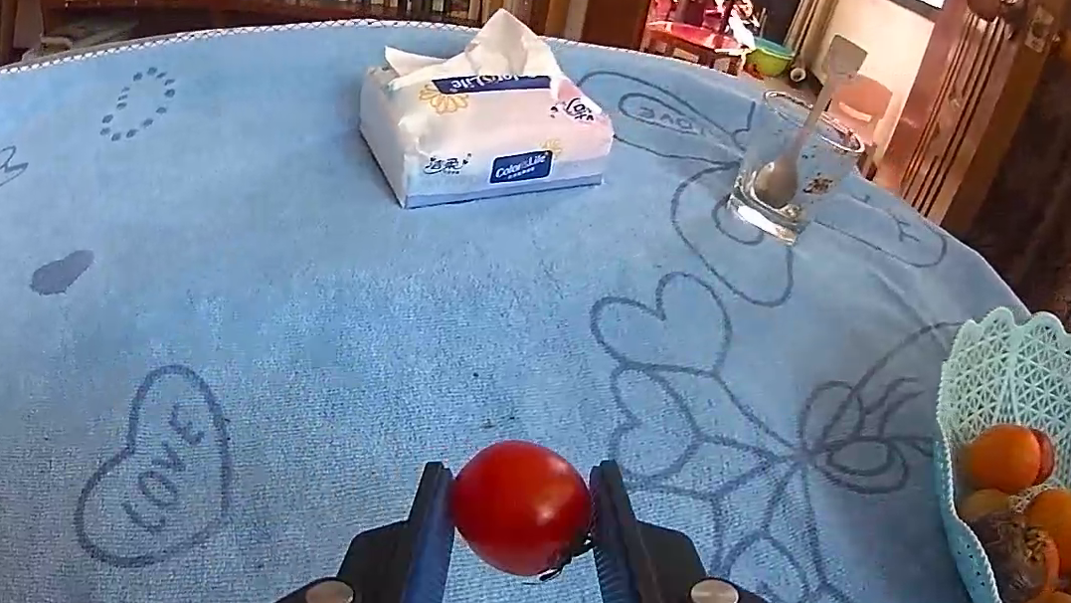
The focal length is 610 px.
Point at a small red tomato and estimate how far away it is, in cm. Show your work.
Location: (524, 508)
Edges: (466, 463), (573, 549)
Size in pixels = √((573 − 466)² + (549 − 463)²) = 137 px
Physical size ≈ 2.7 cm
Depth = focal length × physical size / size in pixels = 610 × 2.7 / 137 = 12.0 cm
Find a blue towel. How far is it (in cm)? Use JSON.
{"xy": [170, 351], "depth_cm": 21.3}
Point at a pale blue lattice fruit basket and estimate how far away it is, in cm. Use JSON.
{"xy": [1032, 373], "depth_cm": 24.5}
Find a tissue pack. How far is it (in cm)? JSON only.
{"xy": [441, 135], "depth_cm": 29.1}
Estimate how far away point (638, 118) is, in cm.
43.1
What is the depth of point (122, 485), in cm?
17.0
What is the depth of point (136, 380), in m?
0.20
